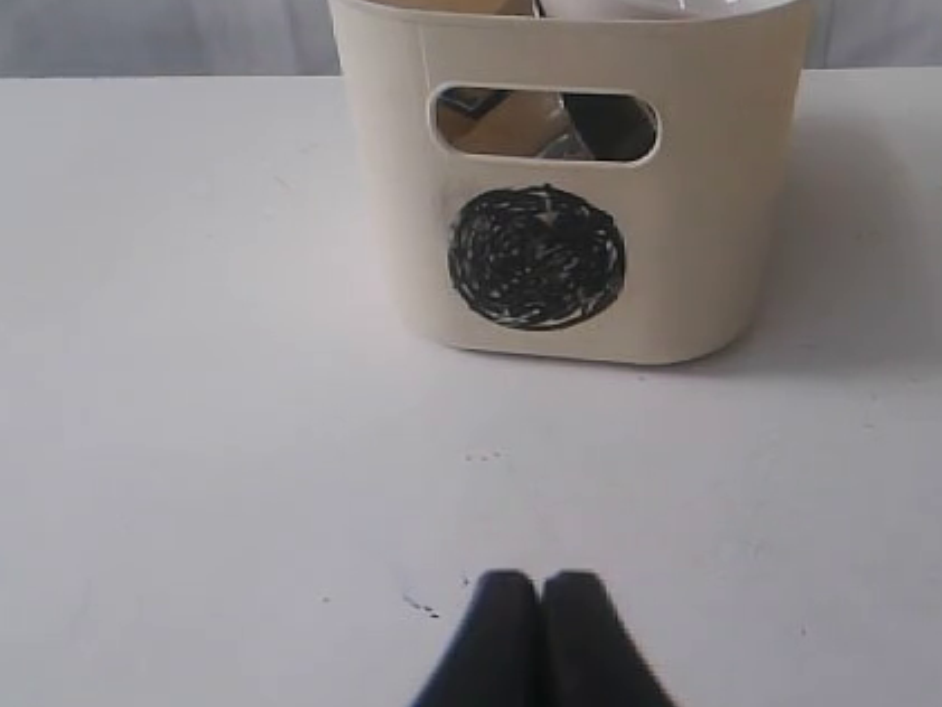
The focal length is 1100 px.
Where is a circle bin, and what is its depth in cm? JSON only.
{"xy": [705, 206], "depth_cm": 38.8}
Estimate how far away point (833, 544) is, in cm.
35.6
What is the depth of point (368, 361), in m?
0.448
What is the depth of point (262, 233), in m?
0.539
